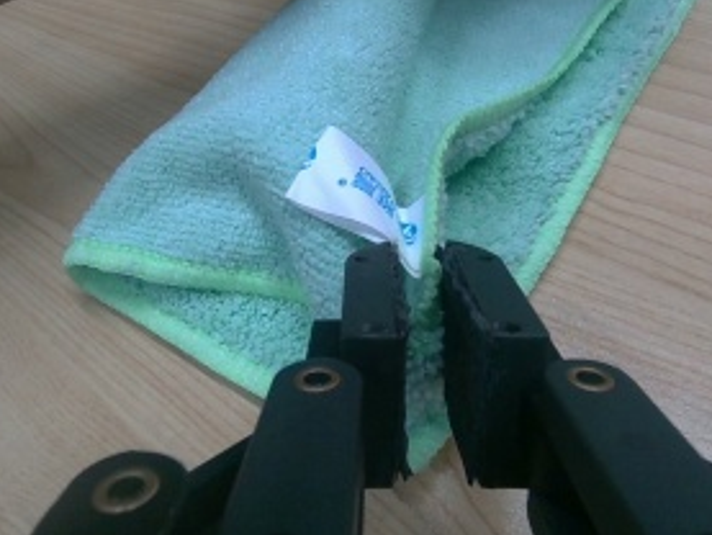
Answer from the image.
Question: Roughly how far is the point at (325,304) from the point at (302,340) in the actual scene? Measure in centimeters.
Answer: 1.4 cm

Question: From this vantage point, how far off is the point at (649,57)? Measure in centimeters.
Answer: 16.4 cm

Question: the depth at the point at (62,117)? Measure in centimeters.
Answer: 21.1 cm

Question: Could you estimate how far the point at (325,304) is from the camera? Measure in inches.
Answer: 4.3 in

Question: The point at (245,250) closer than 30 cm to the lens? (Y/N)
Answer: Y

